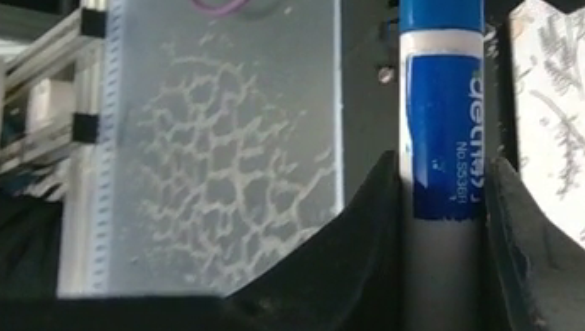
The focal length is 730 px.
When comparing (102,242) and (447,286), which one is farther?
(102,242)

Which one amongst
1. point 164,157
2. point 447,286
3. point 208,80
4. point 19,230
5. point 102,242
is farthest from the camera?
point 19,230

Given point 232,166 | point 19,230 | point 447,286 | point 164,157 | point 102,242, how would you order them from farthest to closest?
point 19,230, point 102,242, point 164,157, point 232,166, point 447,286

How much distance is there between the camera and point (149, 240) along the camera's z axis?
0.645 meters

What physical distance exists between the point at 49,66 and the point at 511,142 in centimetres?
65.2

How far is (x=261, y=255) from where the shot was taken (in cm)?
50.4

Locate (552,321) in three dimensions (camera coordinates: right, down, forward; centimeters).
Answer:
(2.4, 1.5, 6.7)

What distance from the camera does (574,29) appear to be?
1.011ft

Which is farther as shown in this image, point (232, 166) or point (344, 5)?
point (232, 166)

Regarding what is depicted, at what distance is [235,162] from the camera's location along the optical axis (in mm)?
539

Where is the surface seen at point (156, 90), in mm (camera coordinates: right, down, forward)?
(-113, -66, 663)

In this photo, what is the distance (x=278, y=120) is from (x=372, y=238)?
1.321 feet

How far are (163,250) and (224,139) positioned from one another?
117 millimetres

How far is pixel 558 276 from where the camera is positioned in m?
0.082

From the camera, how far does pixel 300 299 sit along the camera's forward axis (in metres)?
0.081

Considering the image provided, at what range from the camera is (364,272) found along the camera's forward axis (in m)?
0.088

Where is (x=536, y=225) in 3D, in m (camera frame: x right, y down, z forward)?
(0.034, 0.009, 0.099)

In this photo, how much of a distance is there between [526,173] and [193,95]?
0.339 m

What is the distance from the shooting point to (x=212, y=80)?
580 mm

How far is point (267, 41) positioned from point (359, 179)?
0.145 meters

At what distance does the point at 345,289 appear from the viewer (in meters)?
0.084

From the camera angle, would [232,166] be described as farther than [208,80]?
No

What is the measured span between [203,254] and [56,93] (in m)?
0.369
